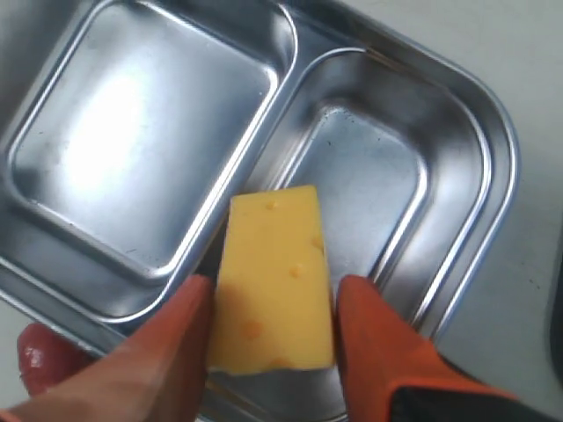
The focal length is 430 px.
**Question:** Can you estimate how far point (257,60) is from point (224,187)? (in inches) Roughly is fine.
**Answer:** Roughly 3 in.

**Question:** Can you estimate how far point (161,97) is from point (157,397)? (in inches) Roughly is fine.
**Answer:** Roughly 7 in.

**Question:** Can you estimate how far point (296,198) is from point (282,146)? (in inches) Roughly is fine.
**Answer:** Roughly 2 in.

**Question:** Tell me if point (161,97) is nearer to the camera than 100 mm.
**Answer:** no

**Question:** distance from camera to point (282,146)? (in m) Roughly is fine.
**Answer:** Around 0.19 m.

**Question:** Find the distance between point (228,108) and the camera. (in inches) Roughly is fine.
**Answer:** Maybe 8 in.

